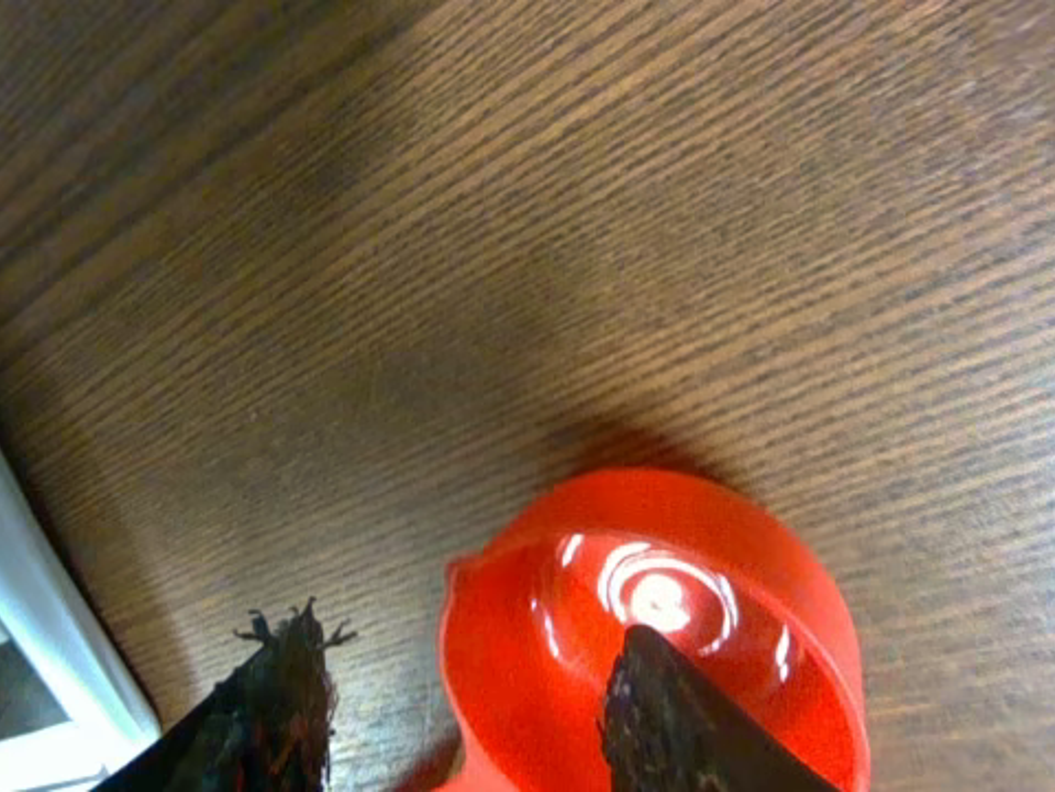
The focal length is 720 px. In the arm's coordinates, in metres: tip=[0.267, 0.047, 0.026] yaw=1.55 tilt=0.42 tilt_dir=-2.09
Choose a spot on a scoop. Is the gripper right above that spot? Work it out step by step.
Scoop: at (524, 672)
Going straight down, the gripper lands at: (541, 562)
Gap right in the picture ≈ -0.002 m
Gap up in the picture ≈ -0.019 m
Picture right, in the arm's axes = (cos(yaw), sin(yaw)) = (cos(1.55), sin(1.55)) = (0.021, 1.000)
Picture up, in the arm's axes = (-sin(yaw), cos(yaw)) = (-1.000, 0.021)
Move = gap right × picture right + gap up × picture up = -0.002 × (0.021, 1.000) + (-0.019) × (-1.000, 0.021) = (0.019, -0.002) m
New position = tip + move = (0.267, 0.047) + (0.019, -0.002) = (0.286, 0.045) m
Distance to move = √(0.019² + (-0.002)²) = 0.019 m
Lined up (within 0.02 m)? 0.019 < 0.02, so yes
